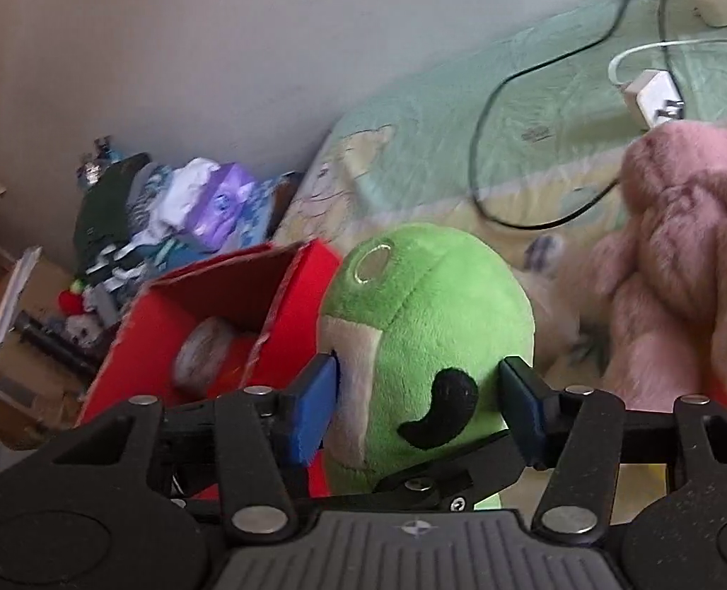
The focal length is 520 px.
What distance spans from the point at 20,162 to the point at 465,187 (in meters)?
1.48

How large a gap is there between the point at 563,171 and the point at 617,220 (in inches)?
3.22

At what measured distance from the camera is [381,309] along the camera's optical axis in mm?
137

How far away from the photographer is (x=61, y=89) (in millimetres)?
975

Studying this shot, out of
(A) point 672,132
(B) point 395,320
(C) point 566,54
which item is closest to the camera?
(B) point 395,320

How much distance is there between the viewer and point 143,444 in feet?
0.25

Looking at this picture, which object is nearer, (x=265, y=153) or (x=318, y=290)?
(x=318, y=290)

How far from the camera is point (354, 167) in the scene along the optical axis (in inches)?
25.52

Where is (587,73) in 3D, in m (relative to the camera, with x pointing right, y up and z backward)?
(0.209, 0.207, -0.435)

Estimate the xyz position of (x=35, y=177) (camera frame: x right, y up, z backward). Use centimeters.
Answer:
(-104.2, 33.2, -139.6)

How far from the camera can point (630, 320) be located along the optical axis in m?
0.19

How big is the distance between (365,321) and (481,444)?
4.4 cm

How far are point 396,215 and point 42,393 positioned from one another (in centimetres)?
121.1

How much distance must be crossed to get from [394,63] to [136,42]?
1.565 feet

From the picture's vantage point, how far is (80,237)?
2.998 feet

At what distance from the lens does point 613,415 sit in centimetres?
8.3

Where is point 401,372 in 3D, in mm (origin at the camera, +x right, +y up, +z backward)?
(9, -19, -129)

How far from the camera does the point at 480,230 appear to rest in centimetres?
42.4

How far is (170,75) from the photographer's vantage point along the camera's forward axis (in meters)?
0.84

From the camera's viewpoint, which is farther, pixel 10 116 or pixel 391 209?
pixel 10 116

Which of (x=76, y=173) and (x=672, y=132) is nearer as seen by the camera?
(x=672, y=132)

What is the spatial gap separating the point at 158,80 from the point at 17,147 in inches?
30.06

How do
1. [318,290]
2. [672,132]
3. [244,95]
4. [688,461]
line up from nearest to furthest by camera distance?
[688,461] < [672,132] < [318,290] < [244,95]
